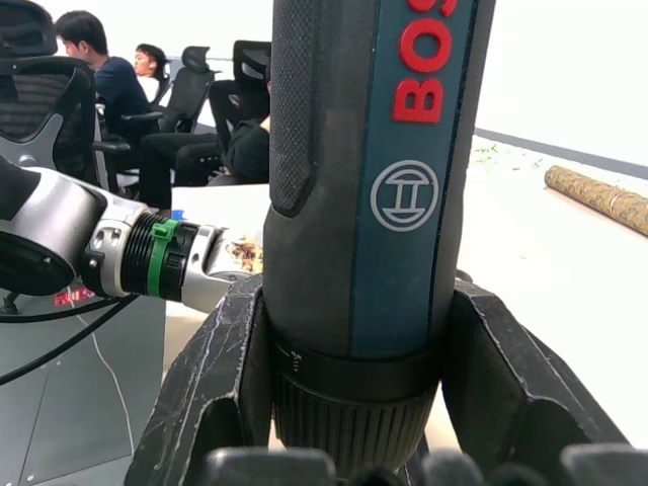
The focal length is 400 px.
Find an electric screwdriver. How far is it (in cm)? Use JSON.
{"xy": [370, 142], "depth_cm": 6.0}
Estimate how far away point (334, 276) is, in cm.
6.6
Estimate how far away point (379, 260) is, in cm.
6.4
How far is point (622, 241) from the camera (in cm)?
51.2
